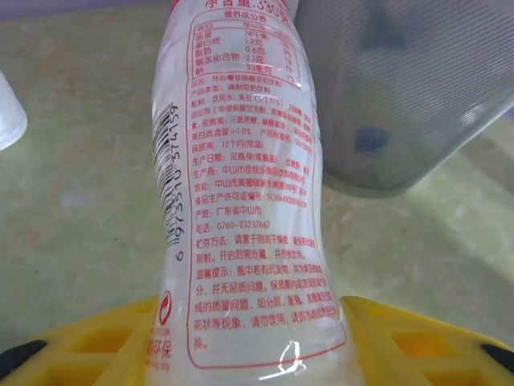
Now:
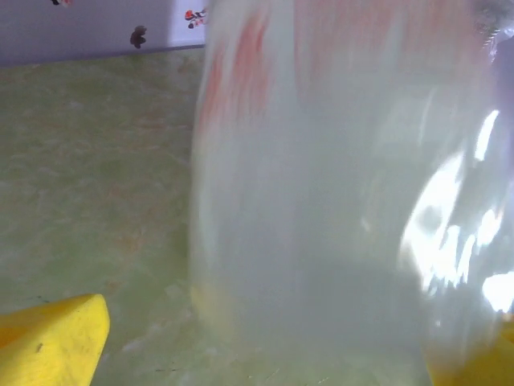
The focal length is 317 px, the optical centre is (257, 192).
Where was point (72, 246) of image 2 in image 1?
[144, 193]
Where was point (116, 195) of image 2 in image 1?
hidden
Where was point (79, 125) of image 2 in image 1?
[151, 71]
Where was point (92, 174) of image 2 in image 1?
hidden
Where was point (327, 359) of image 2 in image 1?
hidden
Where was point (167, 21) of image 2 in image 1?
out of view
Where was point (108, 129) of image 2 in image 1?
hidden
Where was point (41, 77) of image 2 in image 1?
[117, 21]
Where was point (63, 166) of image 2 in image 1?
[137, 112]
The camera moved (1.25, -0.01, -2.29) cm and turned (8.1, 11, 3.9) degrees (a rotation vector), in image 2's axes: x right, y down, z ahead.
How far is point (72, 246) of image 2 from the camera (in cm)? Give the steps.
Match in image 1: (144, 193)
Lens distortion: small
With the camera's turn undone = (144, 193) rotated by (-8.1, -11, -3.9) degrees = (69, 251)
Disparity in y = 251 - 246 = 5 px, too small to triangulate
Estimated depth: about 30.4 cm
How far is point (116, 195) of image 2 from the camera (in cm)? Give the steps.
Match in image 1: hidden, so can't triangulate
Estimated depth: about 36.0 cm
